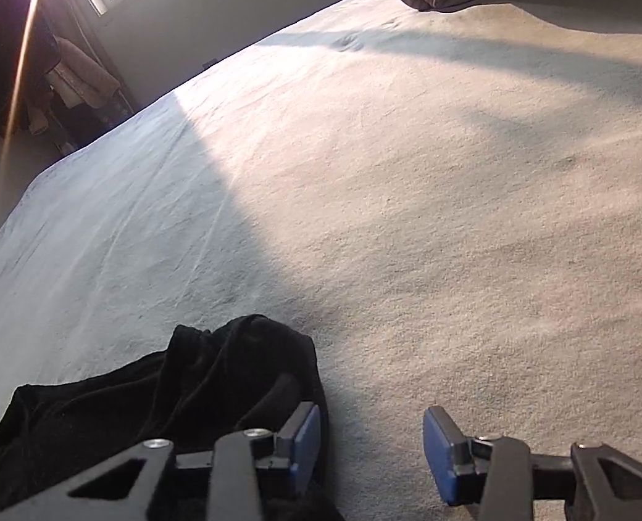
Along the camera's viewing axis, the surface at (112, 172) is 84.1 cm out.
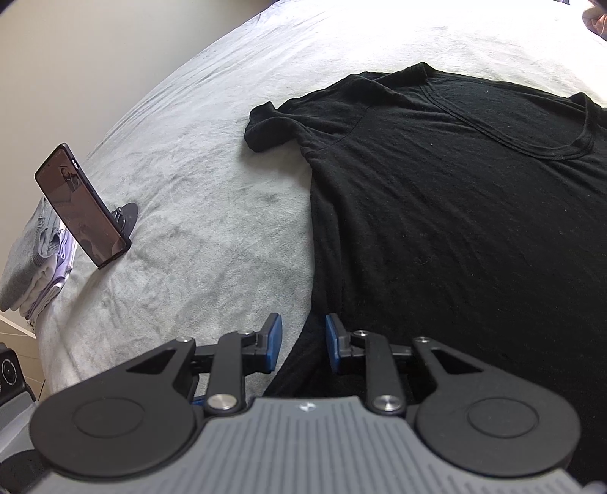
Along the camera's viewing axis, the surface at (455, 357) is 7.4 cm out.
